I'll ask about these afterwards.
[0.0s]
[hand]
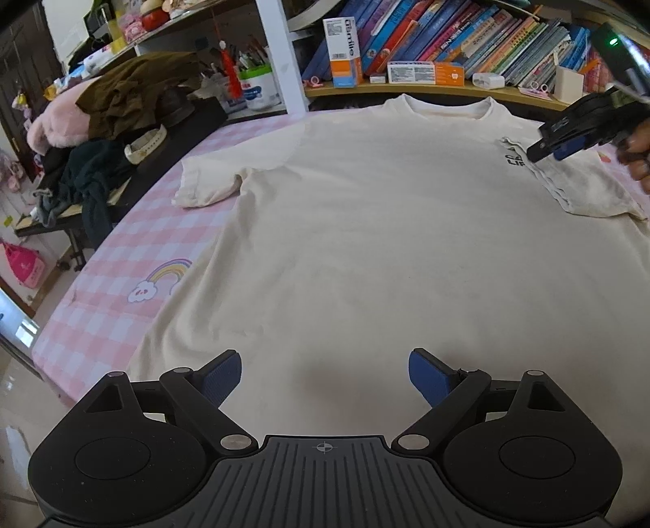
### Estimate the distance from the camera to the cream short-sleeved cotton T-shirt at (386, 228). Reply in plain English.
Estimated at 26.6 cm.

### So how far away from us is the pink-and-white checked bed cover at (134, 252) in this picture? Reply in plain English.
The depth is 32.5 cm.

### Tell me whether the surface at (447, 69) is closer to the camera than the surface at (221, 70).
yes

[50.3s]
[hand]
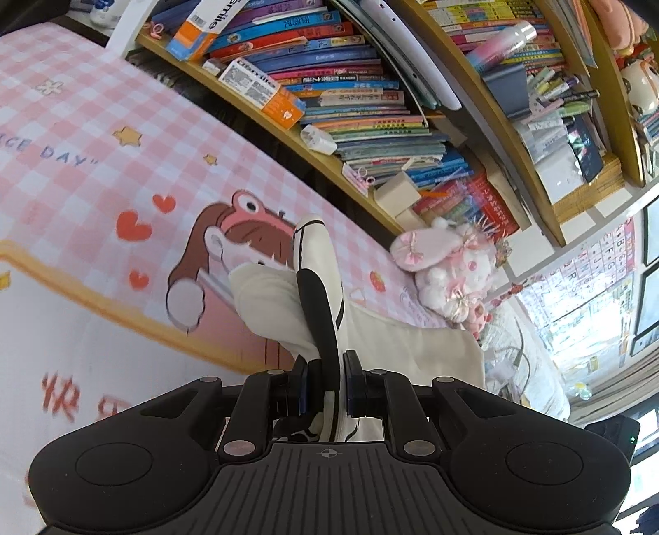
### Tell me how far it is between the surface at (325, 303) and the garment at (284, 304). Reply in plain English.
About 2.2 cm, straight-line.

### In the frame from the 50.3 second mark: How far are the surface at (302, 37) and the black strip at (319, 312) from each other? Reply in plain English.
roughly 44.5 cm

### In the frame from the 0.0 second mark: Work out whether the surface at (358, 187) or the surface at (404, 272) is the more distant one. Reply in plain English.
The surface at (358, 187) is the farther one.

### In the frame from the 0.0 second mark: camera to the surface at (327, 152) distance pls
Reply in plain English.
The depth is 38.9 cm.

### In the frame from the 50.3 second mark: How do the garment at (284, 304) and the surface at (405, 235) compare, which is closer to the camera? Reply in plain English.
The garment at (284, 304) sits closer.

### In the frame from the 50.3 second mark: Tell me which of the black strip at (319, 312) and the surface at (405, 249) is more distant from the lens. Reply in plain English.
That would be the surface at (405, 249).

